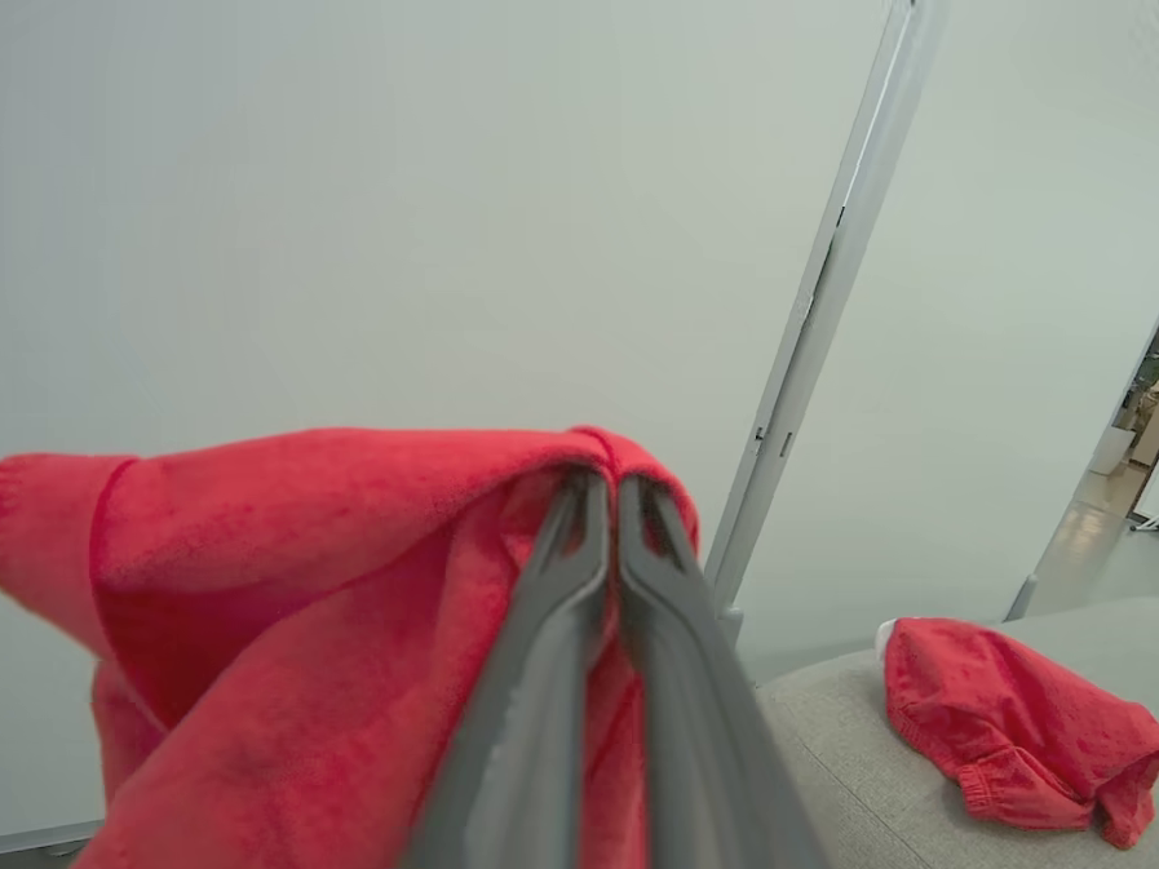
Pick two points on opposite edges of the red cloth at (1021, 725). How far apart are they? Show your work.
Real span ~ 12.8 cm
Endpoints: (974, 817), (1054, 663)
Span in pixels = sqrt((1054 - 974)**2 + (817 - 663)**2) = 174 px
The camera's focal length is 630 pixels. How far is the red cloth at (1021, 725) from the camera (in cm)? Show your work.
Distance = focal length * real span / span in pixels = 630 * 12.8 / 174 = 46.3 cm
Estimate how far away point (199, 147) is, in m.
0.39
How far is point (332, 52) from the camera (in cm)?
40.9
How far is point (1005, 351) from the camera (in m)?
1.00
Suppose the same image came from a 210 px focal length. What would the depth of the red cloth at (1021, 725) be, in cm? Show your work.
Distance = focal length * real span / span in pixels = 210 * 12.8 / 174 = 15.4 cm
